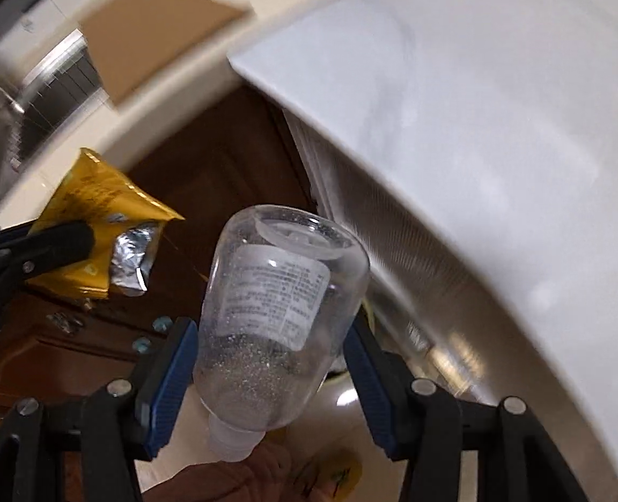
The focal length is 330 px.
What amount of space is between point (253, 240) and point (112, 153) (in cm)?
21.1

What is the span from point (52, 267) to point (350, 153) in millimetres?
150

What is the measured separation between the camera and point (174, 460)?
31.36 inches

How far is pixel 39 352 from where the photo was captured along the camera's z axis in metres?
0.335

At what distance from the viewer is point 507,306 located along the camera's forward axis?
0.123m

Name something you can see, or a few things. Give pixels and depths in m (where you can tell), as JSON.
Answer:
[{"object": "clear plastic bottle", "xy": [274, 298]}, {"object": "cabinet doors", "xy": [215, 169], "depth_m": 0.347}, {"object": "countertop", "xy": [17, 196], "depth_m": 0.224}, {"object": "yellow snack wrapper", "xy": [97, 201], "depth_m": 0.124}]

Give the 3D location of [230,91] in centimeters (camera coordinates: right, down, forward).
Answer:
(-6.9, -14.6, 26.8)

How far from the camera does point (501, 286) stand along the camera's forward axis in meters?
0.123

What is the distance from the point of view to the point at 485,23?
0.178 metres

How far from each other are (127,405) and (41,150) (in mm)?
320

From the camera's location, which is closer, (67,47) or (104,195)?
(104,195)

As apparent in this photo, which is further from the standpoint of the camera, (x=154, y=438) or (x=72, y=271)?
(x=72, y=271)

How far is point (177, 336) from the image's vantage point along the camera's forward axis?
0.317 feet

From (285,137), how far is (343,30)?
182 mm

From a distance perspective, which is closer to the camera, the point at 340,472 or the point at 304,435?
the point at 340,472

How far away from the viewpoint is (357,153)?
0.520 ft

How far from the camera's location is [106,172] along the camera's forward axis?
121 mm

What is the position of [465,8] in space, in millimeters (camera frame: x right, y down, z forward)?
(136, -191, 188)
